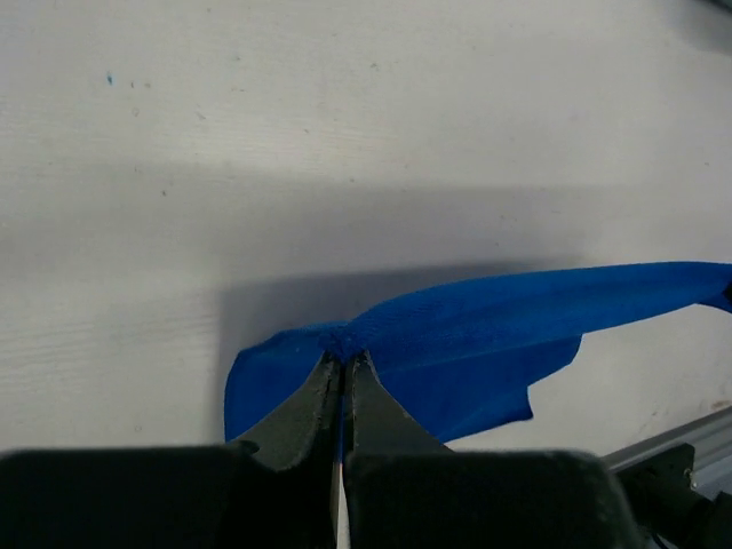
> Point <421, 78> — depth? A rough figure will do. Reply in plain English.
I'd say 31 cm.
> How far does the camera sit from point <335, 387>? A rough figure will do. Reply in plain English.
Roughly 11 cm.
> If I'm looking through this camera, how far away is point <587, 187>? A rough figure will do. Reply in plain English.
41 cm, roughly.
